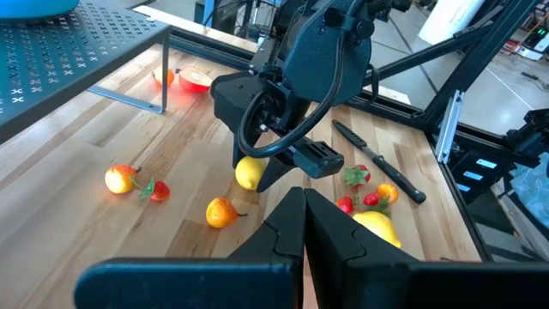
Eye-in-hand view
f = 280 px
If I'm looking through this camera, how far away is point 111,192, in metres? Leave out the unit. 0.311
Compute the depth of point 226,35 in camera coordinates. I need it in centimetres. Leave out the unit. 72.0
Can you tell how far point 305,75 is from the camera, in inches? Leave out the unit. 8.1
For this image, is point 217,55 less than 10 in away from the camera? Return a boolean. False
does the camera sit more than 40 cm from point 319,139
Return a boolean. True
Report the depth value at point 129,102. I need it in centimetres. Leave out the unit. 43.4
